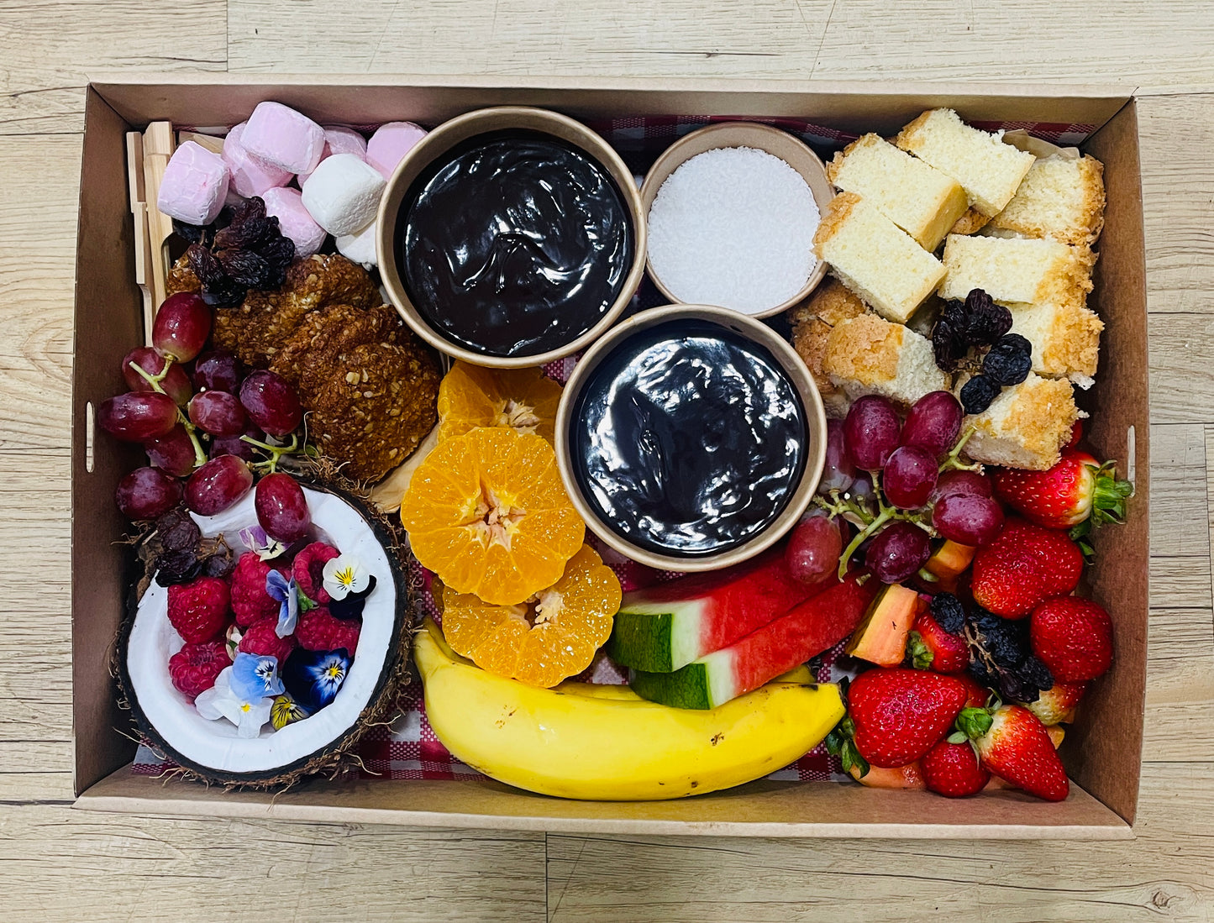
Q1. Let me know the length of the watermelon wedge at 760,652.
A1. 0.104 m

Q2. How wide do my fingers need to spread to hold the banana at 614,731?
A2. 0.045 m

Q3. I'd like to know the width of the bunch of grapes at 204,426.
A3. 0.082 m

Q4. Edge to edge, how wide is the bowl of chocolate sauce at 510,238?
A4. 0.107 m

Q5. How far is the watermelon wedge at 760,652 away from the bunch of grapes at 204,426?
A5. 0.248 m

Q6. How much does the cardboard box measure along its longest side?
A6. 0.434 m

